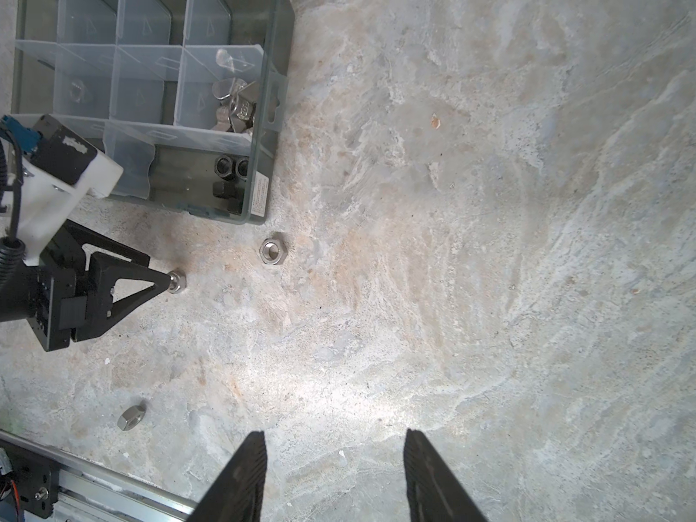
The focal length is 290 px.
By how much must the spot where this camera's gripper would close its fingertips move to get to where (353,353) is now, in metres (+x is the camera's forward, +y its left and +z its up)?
(0.189, -0.010, -0.028)

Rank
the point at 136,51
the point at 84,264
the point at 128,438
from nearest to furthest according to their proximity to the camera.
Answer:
the point at 84,264, the point at 136,51, the point at 128,438

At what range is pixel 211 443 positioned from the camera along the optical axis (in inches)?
12.19

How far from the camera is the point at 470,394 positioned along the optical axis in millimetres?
258

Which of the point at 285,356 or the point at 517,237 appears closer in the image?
the point at 517,237

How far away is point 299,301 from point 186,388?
16.8 cm

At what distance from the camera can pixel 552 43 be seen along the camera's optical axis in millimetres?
252

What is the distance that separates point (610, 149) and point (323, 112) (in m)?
0.237

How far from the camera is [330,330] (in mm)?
285

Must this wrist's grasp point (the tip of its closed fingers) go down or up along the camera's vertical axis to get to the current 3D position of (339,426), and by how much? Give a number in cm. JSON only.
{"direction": "down", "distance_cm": 9.8}

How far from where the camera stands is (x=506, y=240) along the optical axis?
0.838ft

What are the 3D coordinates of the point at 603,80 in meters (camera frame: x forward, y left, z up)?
(0.244, -0.194, 0.128)

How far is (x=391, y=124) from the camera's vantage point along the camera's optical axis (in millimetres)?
276

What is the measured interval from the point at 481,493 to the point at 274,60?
397mm

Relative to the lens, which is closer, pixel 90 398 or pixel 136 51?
pixel 136 51

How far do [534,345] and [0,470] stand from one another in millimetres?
660

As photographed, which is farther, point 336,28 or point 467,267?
point 336,28

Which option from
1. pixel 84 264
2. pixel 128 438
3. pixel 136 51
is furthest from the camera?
pixel 128 438

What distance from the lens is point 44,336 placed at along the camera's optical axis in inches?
8.87

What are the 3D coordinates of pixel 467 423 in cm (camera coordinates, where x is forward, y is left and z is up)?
(25.8, -10.6, -13.6)

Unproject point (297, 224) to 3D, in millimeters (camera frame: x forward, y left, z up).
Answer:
(294, 52, 32)

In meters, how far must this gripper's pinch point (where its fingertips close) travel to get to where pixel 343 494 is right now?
0.248

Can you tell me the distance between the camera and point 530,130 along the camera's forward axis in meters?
0.254

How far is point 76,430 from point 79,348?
10.4cm

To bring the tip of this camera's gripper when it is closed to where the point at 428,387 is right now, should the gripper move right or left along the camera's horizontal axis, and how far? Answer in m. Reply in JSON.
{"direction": "right", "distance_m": 0.079}

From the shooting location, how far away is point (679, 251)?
0.232 m

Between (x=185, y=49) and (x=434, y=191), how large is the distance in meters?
0.244
